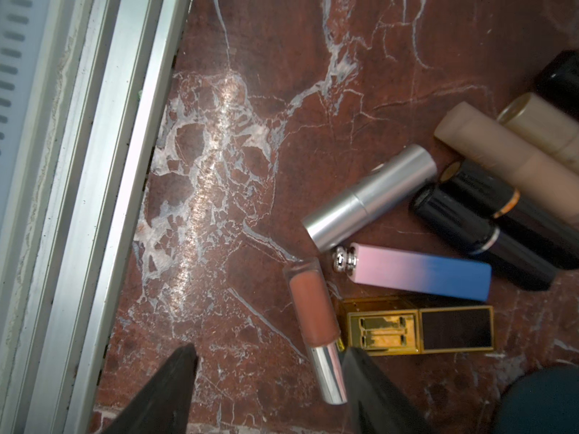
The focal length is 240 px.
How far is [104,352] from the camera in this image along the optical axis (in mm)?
165

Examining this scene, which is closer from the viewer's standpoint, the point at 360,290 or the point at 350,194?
the point at 350,194

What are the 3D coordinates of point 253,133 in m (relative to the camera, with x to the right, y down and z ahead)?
(-0.024, -0.051, 0.158)

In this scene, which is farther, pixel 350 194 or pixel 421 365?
pixel 421 365

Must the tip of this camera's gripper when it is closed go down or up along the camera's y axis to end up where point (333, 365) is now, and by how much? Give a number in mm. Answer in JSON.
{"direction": "down", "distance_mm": 27}

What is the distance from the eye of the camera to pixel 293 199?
0.521ft

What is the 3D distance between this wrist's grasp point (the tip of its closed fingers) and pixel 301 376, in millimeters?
82

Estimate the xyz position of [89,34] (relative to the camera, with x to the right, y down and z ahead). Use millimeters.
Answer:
(-138, -117, 155)

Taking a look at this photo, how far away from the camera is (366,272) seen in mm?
140

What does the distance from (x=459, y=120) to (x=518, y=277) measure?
8.4 centimetres

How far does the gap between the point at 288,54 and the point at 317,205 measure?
3.64 inches

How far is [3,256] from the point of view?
15.6cm

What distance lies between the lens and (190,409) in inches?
6.32

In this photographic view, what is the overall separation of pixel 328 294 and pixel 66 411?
0.205 meters

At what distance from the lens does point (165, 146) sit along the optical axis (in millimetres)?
158

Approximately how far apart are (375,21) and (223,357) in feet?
0.733

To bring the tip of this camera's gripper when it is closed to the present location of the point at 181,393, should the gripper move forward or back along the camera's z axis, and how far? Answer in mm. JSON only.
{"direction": "back", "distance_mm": 17}

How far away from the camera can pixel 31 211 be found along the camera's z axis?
0.156m

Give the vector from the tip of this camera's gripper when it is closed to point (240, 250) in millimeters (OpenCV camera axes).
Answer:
(-24, -30, 64)

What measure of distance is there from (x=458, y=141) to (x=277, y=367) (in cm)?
16.6

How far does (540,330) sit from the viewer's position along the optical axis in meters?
0.159

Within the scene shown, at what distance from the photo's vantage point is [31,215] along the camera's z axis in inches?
6.13

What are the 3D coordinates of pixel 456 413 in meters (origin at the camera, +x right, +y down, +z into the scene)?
(0.102, 0.113, 0.160)

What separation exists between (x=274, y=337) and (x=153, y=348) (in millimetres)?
85
